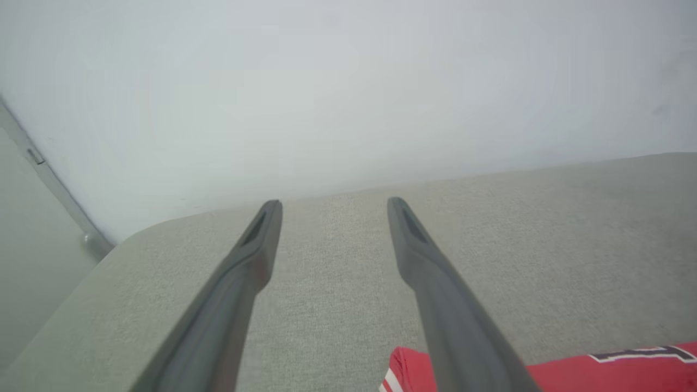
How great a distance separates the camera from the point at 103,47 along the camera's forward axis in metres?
0.457

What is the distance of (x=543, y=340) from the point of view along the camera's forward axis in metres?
0.211

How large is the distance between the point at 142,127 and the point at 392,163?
541 mm

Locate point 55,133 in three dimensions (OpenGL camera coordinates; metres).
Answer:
(-0.632, 0.118, -0.536)

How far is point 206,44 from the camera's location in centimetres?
46.8

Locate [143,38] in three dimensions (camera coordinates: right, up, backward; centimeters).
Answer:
(-36.6, 26.6, -45.6)

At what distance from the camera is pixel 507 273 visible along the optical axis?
267 millimetres

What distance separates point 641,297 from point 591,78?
1.689 ft

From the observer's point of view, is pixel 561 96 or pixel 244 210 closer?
pixel 244 210

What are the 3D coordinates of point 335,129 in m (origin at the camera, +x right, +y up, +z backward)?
(-0.027, 0.123, -0.563)

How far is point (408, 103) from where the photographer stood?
0.541m

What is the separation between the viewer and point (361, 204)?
41.1 centimetres

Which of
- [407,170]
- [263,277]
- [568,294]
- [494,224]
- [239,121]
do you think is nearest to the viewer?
[263,277]

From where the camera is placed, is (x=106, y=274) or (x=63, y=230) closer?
(x=106, y=274)

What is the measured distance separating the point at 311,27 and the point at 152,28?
0.920 ft

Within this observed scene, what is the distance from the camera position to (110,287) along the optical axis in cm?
33.4

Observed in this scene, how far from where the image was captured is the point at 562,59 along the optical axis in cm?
51.3

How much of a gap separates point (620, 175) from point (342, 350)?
19.16 inches

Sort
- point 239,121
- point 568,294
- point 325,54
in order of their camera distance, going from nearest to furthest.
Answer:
point 568,294 → point 325,54 → point 239,121

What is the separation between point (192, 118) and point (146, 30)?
16.6cm

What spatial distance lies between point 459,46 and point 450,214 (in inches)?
13.25

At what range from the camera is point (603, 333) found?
0.680 feet
